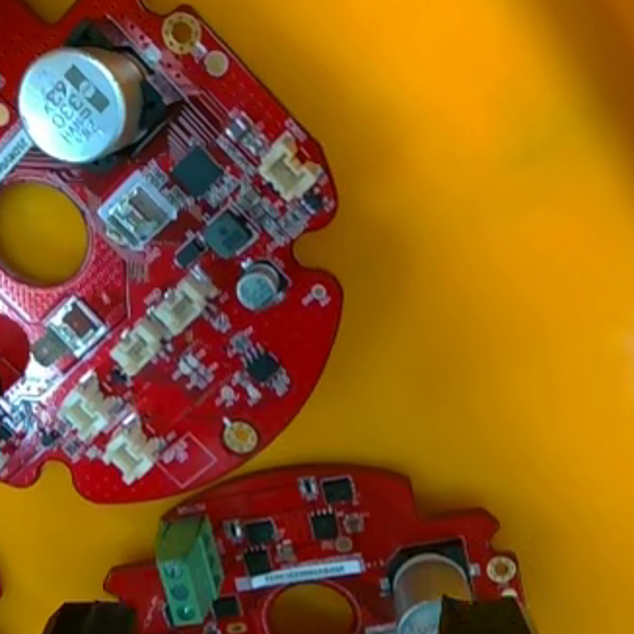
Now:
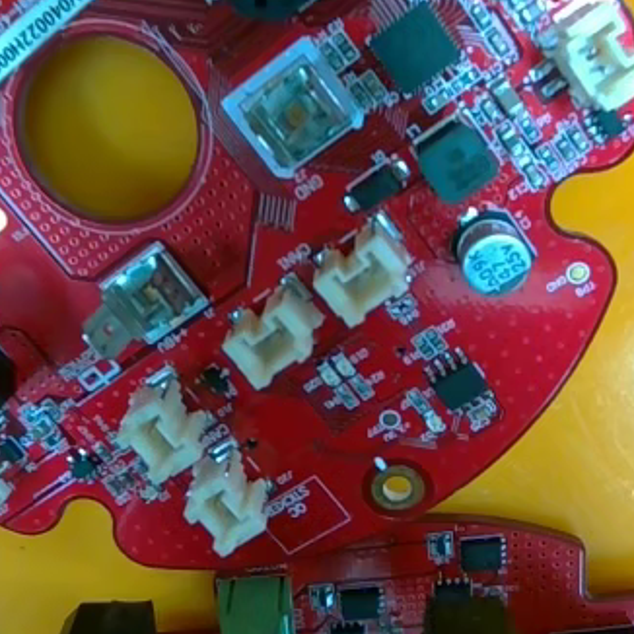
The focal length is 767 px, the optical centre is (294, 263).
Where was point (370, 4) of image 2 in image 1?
[169, 150]
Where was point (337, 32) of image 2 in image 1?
[153, 166]
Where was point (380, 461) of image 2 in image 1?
[226, 420]
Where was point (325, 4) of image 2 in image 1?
[144, 152]
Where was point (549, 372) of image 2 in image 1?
[315, 354]
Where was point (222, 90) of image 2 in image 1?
[96, 204]
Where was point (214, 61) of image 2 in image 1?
[89, 189]
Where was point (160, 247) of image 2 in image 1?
[75, 298]
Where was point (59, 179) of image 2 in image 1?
[17, 262]
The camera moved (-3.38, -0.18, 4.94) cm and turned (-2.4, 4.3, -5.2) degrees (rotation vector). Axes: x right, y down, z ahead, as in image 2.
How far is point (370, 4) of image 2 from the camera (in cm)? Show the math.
Same point in image 1: (169, 150)
Lens distortion: small
With the camera's turn undone = (169, 150) rotated by (2.4, -4.3, 5.2) degrees = (121, 101)
Shift in x = 121 - 370 = -249 px
Pixels from centre = 121 - 294 = -173 px
Depth = (focal length * move right - pixels from centre * move ahead) / shift = (767 * (-3.38) - (-173) * 4.94) / (-249) = (-2592.46 - (-854.62)) / (-249) = -1737.84 / (-249) = 7.0 cm
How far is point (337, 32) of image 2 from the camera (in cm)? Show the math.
Same point in image 1: (153, 166)
Lens distortion: small
With the camera's turn undone = (153, 166) rotated by (2.4, -4.3, 5.2) degrees = (103, 116)
Shift in x = 103 - 337 = -234 px
Pixels from centre = 103 - 294 = -191 px
Depth = (focal length * move right - pixels from centre * move ahead) / shift = (767 * (-3.38) - (-191) * 4.94) / (-234) = (-2592.46 - (-943.54)) / (-234) = -1648.92 / (-234) = 7.0 cm
